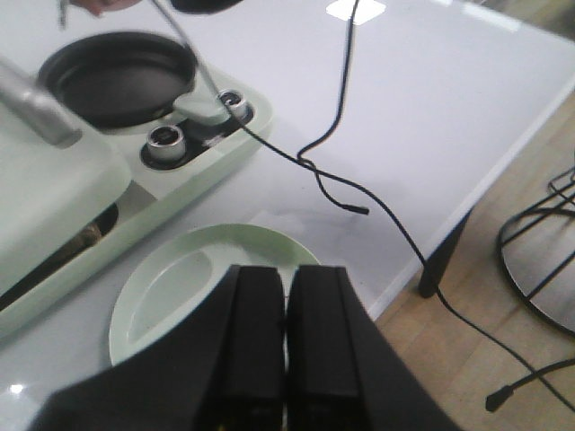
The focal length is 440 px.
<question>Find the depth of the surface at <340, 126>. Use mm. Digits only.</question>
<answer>555</answer>
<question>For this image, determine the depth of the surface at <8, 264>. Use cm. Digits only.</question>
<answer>30.0</answer>
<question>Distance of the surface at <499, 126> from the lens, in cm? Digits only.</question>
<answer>56.9</answer>
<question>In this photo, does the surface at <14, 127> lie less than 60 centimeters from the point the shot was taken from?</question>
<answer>Yes.</answer>
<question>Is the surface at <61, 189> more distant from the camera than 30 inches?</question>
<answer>No.</answer>
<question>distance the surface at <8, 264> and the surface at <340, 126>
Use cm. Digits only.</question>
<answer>38.4</answer>
